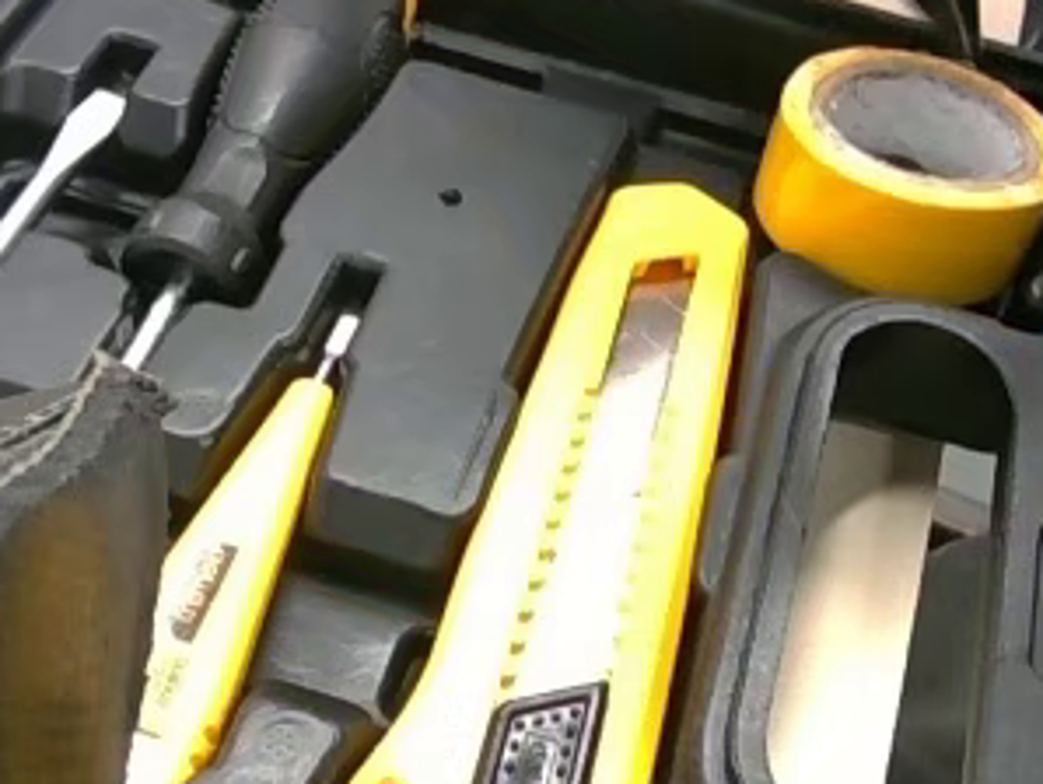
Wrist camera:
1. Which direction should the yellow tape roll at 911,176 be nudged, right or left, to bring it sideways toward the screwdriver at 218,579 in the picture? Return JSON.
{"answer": "left"}
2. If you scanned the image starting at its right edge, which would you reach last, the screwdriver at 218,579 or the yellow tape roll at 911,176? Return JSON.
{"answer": "the screwdriver"}
